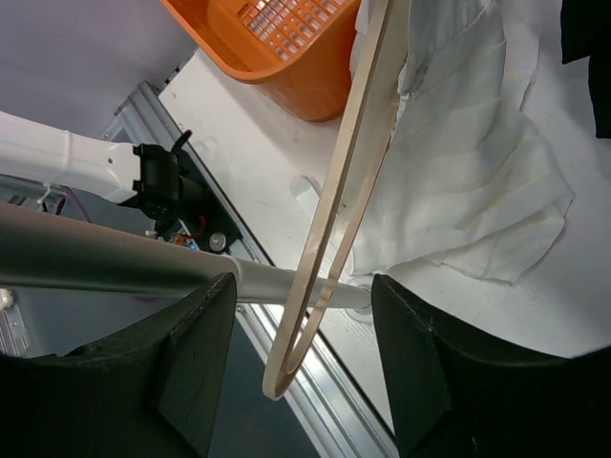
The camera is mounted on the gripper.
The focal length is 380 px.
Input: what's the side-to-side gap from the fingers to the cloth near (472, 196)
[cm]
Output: Around 19.1 cm to the right.
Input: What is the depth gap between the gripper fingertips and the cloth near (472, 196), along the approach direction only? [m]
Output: 0.216 m from the fingertips.
